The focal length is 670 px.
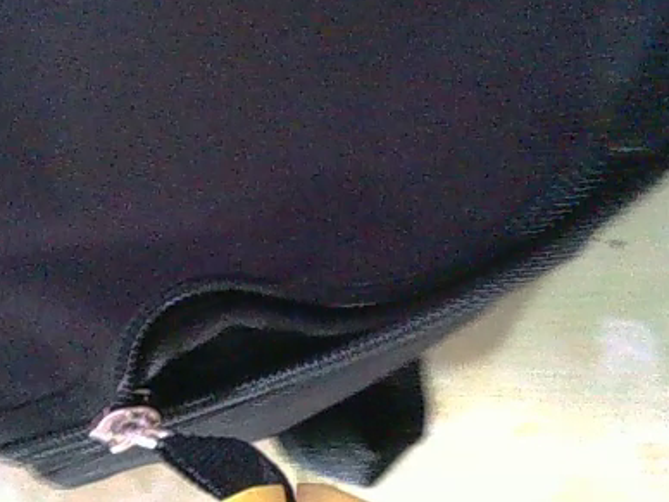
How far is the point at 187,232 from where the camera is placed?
167 mm

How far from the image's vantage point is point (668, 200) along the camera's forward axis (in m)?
0.166

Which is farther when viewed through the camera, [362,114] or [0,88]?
[0,88]

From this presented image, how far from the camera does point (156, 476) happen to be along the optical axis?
0.664ft

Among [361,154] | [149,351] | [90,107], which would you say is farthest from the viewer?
[90,107]

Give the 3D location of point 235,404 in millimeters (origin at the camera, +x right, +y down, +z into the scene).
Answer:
(-21, 32, 139)

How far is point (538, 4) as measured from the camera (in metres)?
0.160

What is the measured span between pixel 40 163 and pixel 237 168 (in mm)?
61

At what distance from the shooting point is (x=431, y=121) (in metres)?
0.159

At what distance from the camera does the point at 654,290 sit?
0.539 feet

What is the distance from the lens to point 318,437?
0.175 m

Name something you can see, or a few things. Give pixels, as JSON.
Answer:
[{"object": "black pull strap", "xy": [214, 461]}, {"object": "zipper slider", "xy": [133, 430]}]

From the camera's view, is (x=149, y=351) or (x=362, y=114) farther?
(x=362, y=114)

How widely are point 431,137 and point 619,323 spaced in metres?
0.064

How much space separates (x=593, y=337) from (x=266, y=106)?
0.099 meters

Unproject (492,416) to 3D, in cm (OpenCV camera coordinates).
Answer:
(3.9, 4.2, 17.2)

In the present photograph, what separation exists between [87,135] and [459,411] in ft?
0.411

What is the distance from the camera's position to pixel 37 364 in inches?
6.45
